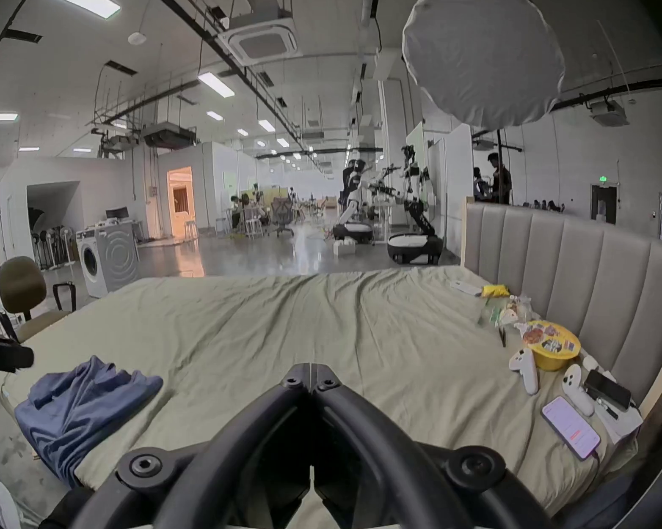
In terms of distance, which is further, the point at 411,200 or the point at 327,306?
the point at 411,200

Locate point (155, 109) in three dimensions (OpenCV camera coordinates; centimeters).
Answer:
(-539.0, -494.5, 511.6)

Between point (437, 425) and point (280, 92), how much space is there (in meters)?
9.035

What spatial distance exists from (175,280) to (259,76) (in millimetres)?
7759

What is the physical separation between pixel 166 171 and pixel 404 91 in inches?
300.73

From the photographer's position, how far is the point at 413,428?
0.343 meters

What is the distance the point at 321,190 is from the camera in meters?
6.966

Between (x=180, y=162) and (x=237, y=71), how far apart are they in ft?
13.766

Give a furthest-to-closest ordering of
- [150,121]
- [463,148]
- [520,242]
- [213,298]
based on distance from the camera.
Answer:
[150,121], [463,148], [213,298], [520,242]

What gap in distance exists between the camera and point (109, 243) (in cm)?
186.9

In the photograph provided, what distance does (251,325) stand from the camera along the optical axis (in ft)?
2.324

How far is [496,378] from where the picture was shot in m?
0.424

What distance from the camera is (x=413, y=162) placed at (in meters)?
2.732

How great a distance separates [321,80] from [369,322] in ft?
26.552

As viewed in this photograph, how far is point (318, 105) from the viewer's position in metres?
7.035

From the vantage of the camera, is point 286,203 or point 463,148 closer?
point 463,148

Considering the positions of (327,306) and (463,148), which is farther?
(463,148)

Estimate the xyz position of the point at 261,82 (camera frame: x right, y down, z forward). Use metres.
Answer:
(-2.147, -6.008, 6.172)

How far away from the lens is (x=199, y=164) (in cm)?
633.1

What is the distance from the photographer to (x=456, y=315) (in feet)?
2.361

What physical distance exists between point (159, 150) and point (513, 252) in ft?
30.446

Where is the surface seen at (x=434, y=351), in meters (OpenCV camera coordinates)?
(0.266, 0.220, 0.554)

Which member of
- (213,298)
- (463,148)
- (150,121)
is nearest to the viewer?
(213,298)
